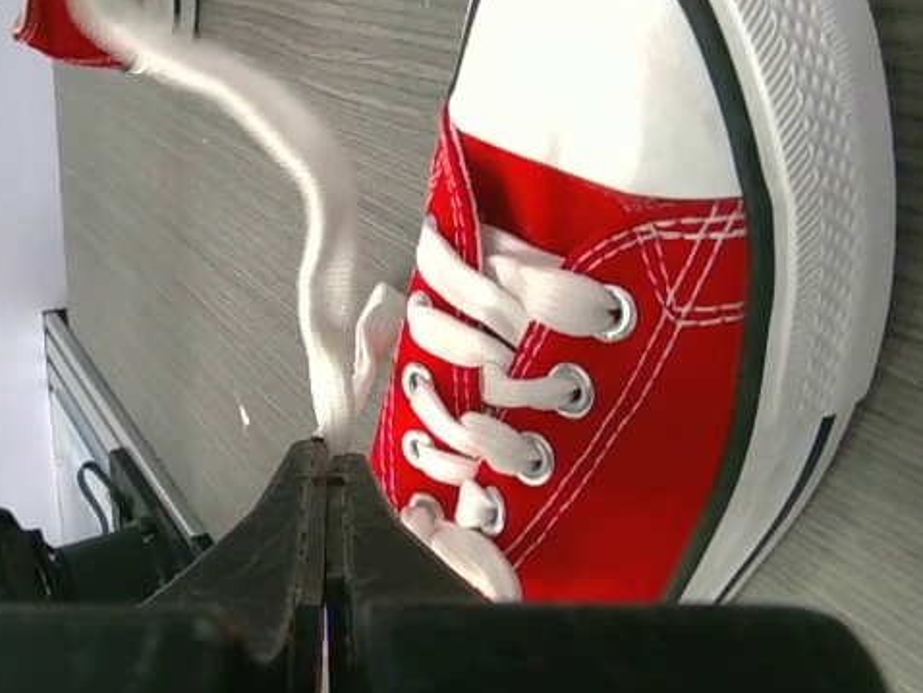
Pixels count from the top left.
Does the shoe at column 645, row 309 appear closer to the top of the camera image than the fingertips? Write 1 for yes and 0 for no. 1.
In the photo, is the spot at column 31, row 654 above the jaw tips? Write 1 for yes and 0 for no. 0.
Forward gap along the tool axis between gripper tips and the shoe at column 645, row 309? Looks like 1.2 cm.
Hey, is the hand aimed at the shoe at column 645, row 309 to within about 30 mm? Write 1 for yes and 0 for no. 0
